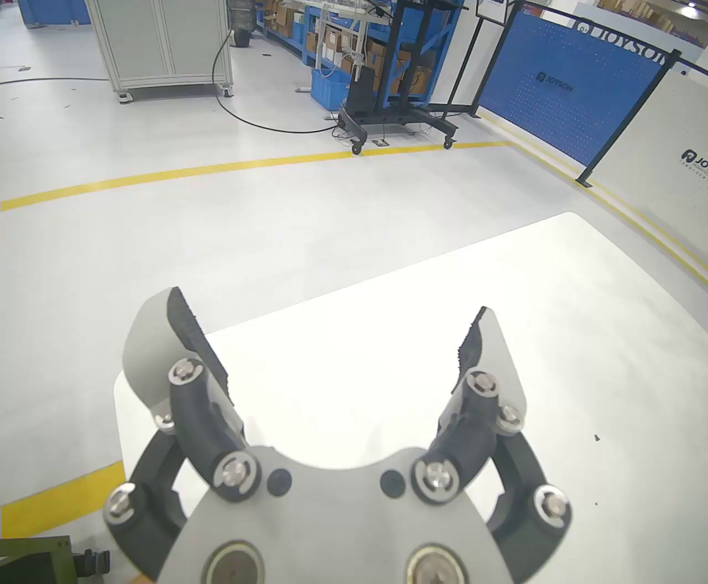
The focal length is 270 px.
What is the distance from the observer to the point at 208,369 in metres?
0.080

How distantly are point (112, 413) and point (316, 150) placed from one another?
1937 millimetres

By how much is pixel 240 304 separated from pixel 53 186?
132.2 centimetres

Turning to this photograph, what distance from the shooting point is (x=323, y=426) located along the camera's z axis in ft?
0.882

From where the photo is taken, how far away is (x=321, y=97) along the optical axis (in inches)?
99.60

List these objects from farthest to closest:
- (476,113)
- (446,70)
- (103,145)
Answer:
1. (476,113)
2. (446,70)
3. (103,145)

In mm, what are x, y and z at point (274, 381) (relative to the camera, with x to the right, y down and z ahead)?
(-70, 92, 286)

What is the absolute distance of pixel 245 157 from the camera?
1.745 m

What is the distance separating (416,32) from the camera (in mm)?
2008

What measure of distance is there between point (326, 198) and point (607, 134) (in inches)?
102.61

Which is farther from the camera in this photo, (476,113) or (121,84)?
(476,113)

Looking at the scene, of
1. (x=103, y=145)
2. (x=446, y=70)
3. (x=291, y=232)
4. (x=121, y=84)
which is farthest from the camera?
(x=446, y=70)

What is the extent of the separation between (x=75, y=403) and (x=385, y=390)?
3.219 feet

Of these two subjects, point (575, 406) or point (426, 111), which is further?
point (426, 111)

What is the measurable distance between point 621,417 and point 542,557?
460mm

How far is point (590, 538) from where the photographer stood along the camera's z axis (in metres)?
0.244

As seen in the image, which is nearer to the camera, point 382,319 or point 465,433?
point 465,433

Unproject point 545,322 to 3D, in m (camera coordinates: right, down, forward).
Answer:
(0.333, 0.040, 0.414)

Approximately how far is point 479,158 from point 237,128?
2.083m

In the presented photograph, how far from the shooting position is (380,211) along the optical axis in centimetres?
158.3

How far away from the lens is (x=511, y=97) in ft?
8.746

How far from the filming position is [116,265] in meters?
1.068

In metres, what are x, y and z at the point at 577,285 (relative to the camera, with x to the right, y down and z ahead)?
(0.458, -0.023, 0.485)
